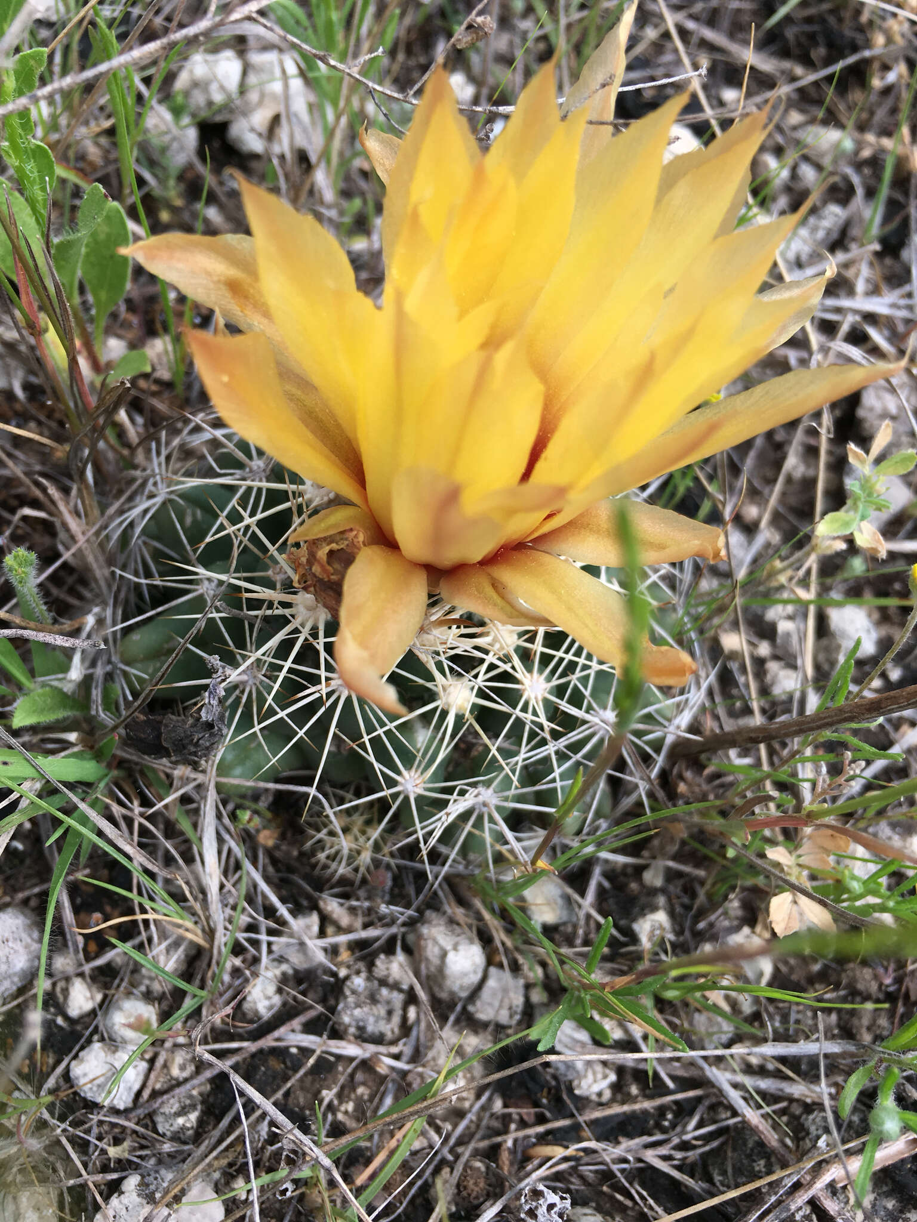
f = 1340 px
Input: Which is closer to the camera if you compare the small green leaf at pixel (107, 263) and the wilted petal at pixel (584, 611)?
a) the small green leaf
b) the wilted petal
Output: b)
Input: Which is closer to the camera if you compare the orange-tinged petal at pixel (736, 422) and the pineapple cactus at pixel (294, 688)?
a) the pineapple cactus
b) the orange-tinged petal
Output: b)
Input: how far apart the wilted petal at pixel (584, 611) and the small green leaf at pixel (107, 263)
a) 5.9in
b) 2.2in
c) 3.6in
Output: c)
